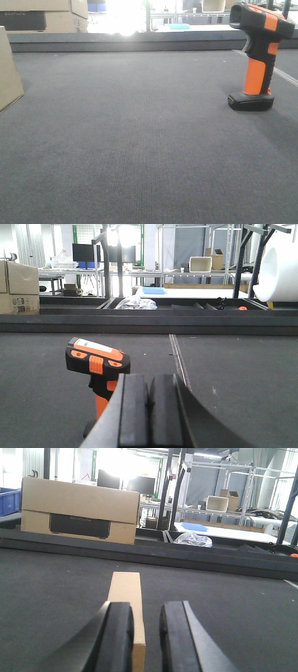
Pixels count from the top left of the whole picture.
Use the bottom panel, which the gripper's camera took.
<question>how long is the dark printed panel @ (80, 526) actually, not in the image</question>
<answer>0.249 metres</answer>
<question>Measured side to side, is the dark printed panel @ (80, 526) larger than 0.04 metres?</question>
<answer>yes</answer>
